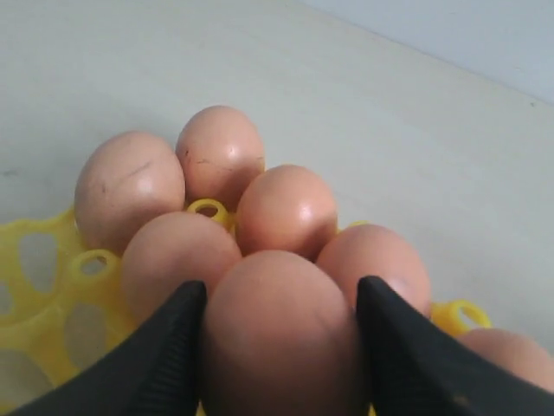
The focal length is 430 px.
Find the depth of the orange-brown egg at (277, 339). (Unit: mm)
Around 88 mm

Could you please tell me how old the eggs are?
I can't tell from the photo.

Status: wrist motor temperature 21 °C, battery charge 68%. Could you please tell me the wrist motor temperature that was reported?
The reported wrist motor temperature is 21 °C.

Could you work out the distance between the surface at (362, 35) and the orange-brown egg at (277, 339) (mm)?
Around 387 mm

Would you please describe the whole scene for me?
Several brown eggs rest in a yellow tray on a pale surface, with some empty spaces at the left. In the foreground, two dark gripper fingers are on either side of another egg.

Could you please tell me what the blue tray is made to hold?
Eggs, but the tray is yellow.

